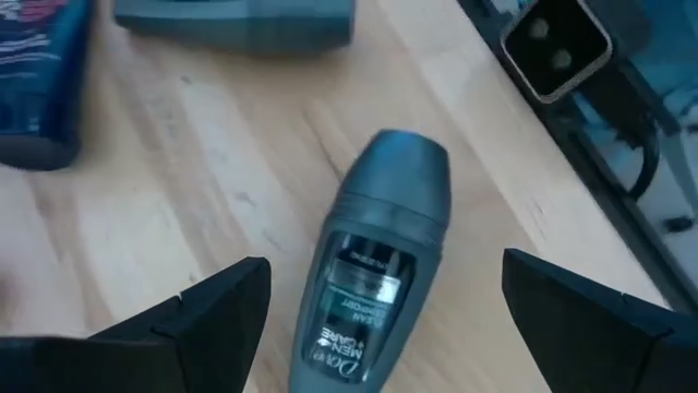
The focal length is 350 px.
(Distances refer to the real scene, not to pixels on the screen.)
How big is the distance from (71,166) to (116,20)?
0.227 feet

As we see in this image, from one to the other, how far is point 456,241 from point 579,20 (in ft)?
0.355

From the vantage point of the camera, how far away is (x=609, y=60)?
146mm

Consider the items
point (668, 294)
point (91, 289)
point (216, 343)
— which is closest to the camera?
point (216, 343)

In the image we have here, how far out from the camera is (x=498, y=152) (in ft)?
0.591

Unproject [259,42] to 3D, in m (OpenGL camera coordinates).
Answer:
(-0.041, 0.069, -0.153)

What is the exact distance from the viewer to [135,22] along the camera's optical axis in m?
0.156

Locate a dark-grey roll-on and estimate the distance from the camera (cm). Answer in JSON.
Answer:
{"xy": [376, 272], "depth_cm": 11.9}

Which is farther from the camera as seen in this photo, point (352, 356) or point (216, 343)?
point (352, 356)

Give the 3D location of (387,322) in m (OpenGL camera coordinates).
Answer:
(0.012, -0.042, -0.121)

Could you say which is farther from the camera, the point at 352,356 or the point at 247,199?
the point at 247,199

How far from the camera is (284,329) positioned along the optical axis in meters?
0.147

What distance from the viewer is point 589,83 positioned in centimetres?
15.9

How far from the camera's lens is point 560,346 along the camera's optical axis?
8.0 centimetres

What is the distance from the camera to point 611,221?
0.586 feet

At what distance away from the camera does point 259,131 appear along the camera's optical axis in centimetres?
16.7

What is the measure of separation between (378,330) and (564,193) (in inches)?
4.90

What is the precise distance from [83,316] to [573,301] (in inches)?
6.64
